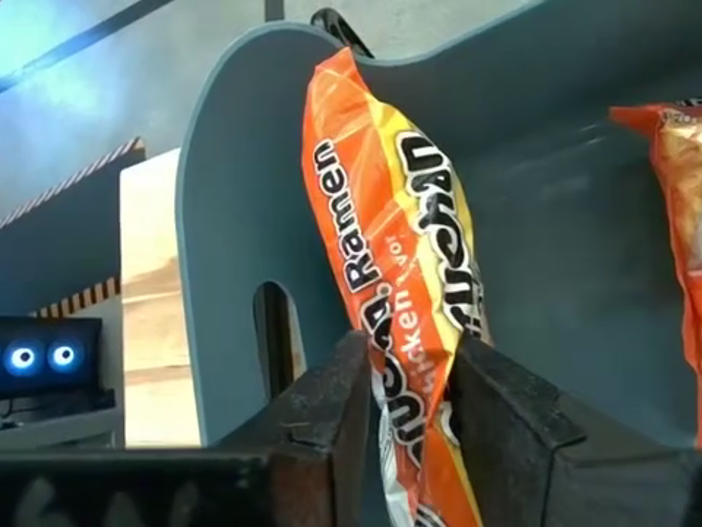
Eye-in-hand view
Shift the hand to face the orange packet at (397, 264): how much over and up or down in mm? Number only. Use signs: + is left and up. -> (+3, +21)
